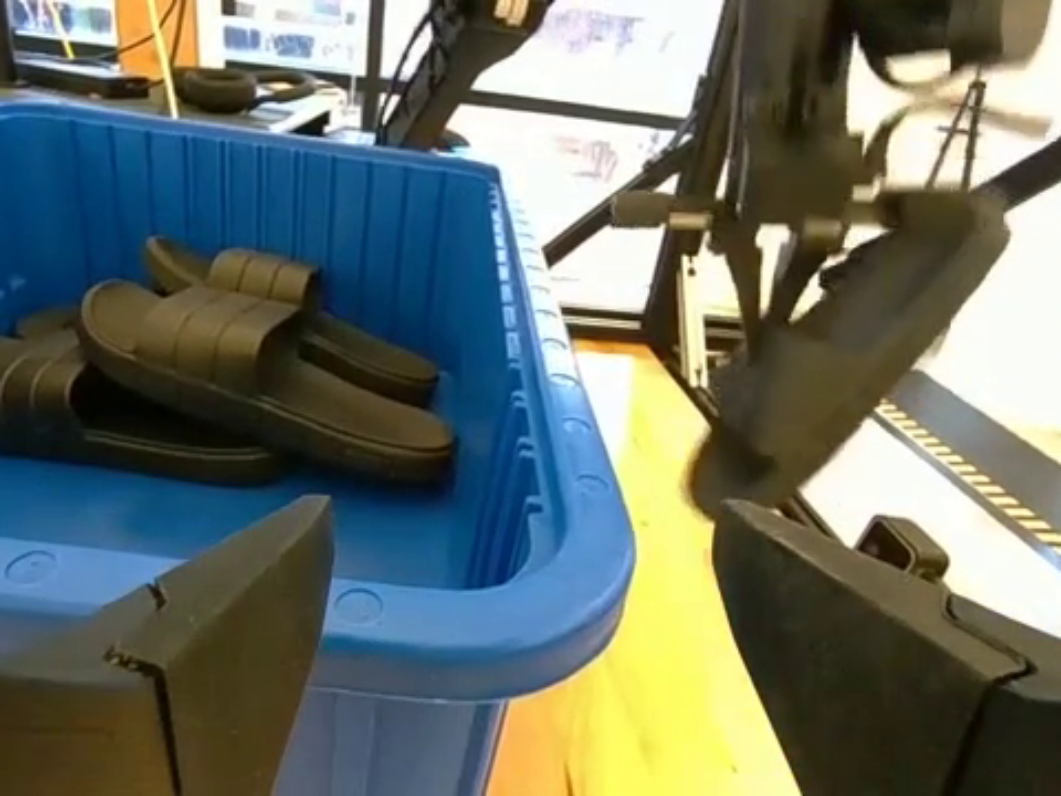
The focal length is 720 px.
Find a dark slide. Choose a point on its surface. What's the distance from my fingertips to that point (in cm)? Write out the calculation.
Where the fingertips would meet: at (528, 530), depth ≈ 11.0 cm
Dark slide: at (197, 346), depth ≈ 45.6 cm
Forward = object depth - fingertip depth = 45.6 - 11.0 = 34.6 cm
Right of the fingertips ≈ -17.9 cm
Down from the fingertips ≈ -5.7 cm
Total distance = √(forward² + right² + down²) = √(34.6² + (-17.9)² + (-5.7)²) = 39.4 cm
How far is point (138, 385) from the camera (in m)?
0.459
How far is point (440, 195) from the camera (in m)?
0.563
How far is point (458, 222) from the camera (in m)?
0.562
